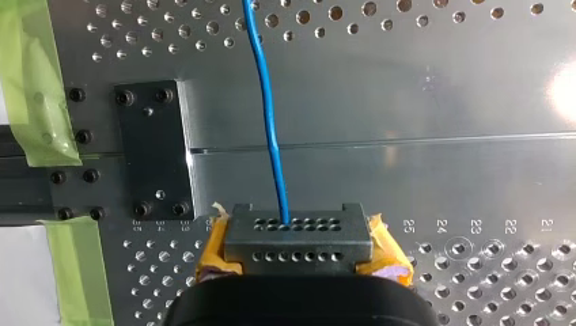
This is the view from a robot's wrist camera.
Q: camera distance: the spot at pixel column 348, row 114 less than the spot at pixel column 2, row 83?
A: Yes.
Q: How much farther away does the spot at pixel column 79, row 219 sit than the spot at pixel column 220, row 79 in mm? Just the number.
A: 50
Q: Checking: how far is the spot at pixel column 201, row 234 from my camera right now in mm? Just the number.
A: 303
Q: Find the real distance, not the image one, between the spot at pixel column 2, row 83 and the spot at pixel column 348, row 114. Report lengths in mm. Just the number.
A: 260
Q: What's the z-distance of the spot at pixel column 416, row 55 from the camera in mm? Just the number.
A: 244
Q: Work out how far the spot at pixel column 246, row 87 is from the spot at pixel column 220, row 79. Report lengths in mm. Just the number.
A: 19
